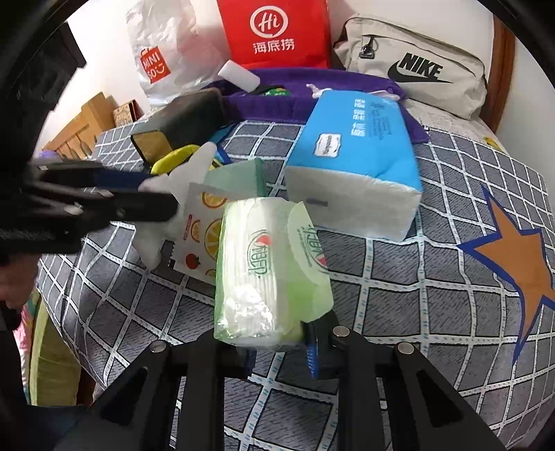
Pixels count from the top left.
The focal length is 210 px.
Determine the additional camera distance of the point at x=381, y=71 over the point at x=168, y=192. (Unit: cm) No need to be exact. Don't use digits. Answer: sixteen centimetres
Which of these two is further from the camera: the point at x=249, y=293, the point at x=210, y=252? Answer: the point at x=210, y=252
How much farther into the scene does the point at x=167, y=140 lie than the point at x=387, y=275? (Unit: cm) No need to be exact. Don't use digits. Answer: seven centimetres
Depth of the point at x=208, y=235 from the viewer? (Unit: cm) No need to be exact. Don't use digits. Answer: thirteen centimetres
How long would a straight line from the point at x=168, y=192 to the point at x=249, y=293 be? (Unit: cm) No need to be exact. Don't use digits. Answer: ten centimetres
